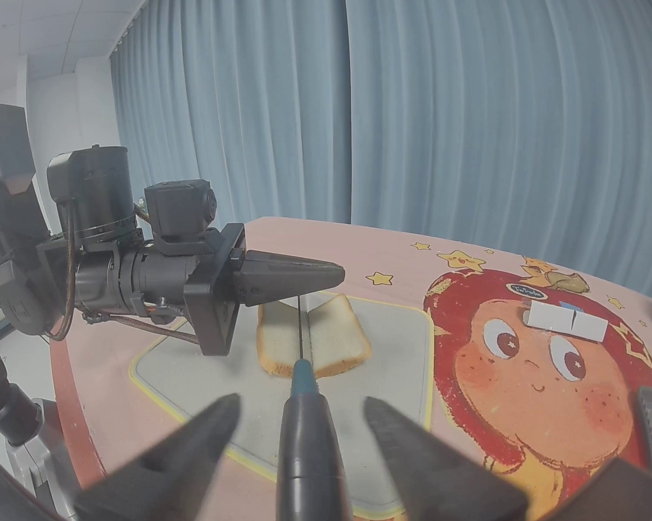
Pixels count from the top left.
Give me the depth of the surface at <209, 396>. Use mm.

143 millimetres

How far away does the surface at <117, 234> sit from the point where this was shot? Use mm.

113 millimetres

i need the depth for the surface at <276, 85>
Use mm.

971 millimetres

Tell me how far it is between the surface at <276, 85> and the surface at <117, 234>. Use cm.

122.1 centimetres

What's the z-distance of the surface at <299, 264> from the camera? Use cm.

15.2 centimetres

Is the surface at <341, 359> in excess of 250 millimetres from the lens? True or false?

false

